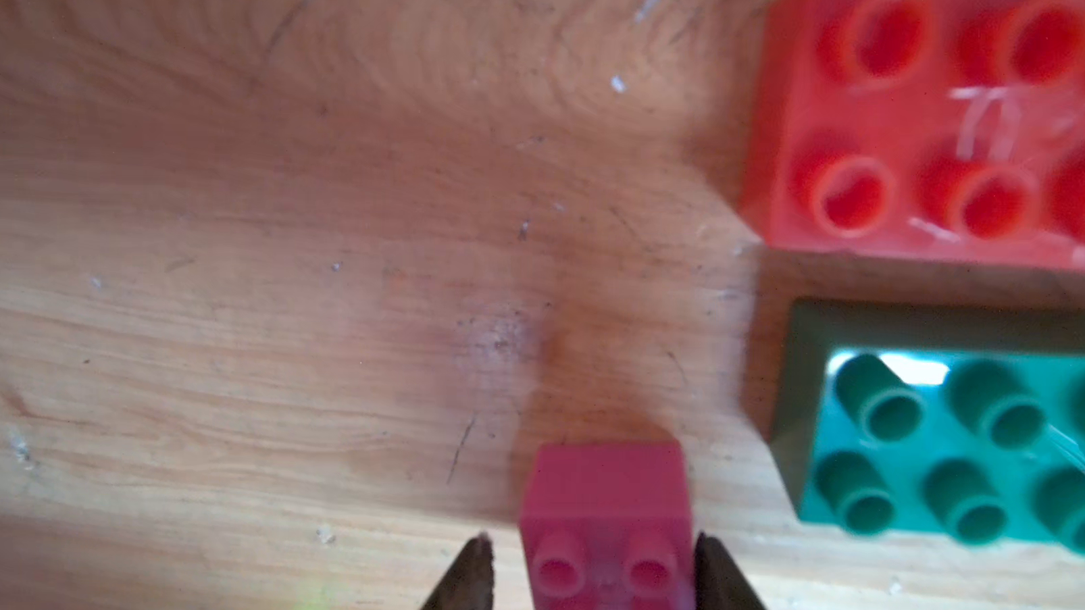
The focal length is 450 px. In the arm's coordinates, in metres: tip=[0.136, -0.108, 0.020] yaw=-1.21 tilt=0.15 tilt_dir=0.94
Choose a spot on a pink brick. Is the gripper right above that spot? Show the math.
Pink brick: pixel (607, 506)
Where the gripper would land: (583, 559)
Offset right in the picture ≈ 0.005 m
Offset up in the picture ≈ 0.018 m
Picture right, in the arm's axes = (cos(yaw), sin(yaw)) = (cos(-1.21), sin(-1.21)) = (0.353, -0.936)
Picture up, in the arm's axes = (-sin(yaw), cos(yaw)) = (0.936, 0.353)
Move = offset right × picture right + offset up × picture up = 0.005 × (0.353, -0.936) + 0.018 × (0.936, 0.353) = (0.019, 0.002) m
Goal = tip + move = (0.136, -0.108) + (0.019, 0.002) = (0.155, -0.106) m
Distance to move = √(0.019² + 0.002²) = 0.019 m
Lined up (within 0.02 m)? 0.019 < 0.02, so yes
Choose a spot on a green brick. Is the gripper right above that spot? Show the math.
Green brick: pixel (1008, 444)
Where the gripper would land: (583, 559)
Offset right in the picture ≈ 0.064 m
Offset up in the picture ≈ 0.038 m
Picture right, in the arm's axes = (cos(yaw), sin(yaw)) = (cos(-1.21), sin(-1.21)) = (0.353, -0.936)
Picture up, in the arm's axes = (-sin(yaw), cos(yaw)) = (0.936, 0.353)
Move = offset right × picture right + offset up × picture up = 0.064 × (0.353, -0.936) + 0.038 × (0.936, 0.353) = (0.058, -0.046) m
Goal = tip + move = (0.136, -0.108) + (0.058, -0.046) = (0.194, -0.154) m
Distance to move = √(0.058² + (-0.046)²) = 0.074 m
Lined up (within 0.02 m)? 0.074 ≥ 0.02, so no
